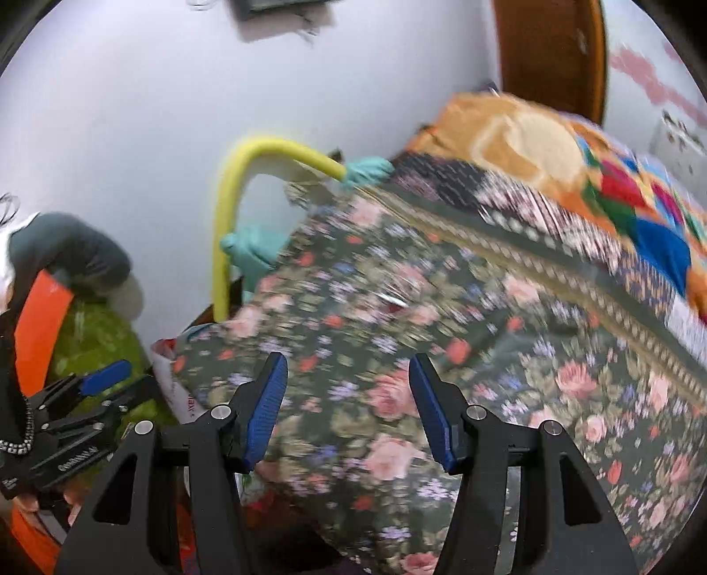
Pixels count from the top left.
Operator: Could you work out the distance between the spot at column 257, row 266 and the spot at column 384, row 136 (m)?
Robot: Roughly 0.962 m
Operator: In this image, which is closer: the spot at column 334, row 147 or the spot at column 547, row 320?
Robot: The spot at column 547, row 320
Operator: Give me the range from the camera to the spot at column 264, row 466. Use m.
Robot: Roughly 0.234 m
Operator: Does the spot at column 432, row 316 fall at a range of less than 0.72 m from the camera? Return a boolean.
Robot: True
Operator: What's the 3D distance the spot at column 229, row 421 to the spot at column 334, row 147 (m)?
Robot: Roughly 1.191 m
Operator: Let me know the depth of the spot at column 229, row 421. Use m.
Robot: Roughly 0.071 m
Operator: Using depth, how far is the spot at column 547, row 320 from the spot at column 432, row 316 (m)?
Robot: Roughly 0.151 m
